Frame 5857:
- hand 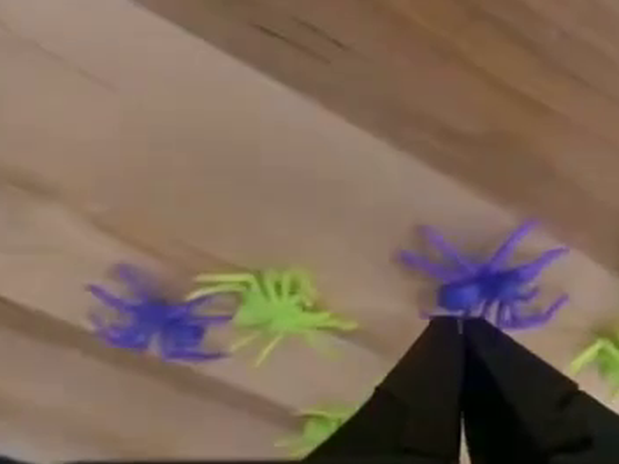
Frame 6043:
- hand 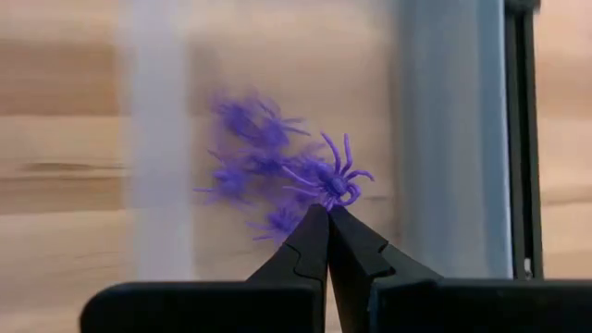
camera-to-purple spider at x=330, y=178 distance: 15.8 cm
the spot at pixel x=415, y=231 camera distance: 16.8 cm
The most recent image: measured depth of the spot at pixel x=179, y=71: 14.5 cm
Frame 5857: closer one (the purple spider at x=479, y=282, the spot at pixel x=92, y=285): The purple spider at x=479, y=282
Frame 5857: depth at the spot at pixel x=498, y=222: 9.9 cm
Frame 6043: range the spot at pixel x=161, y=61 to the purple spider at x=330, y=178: 10.2 cm
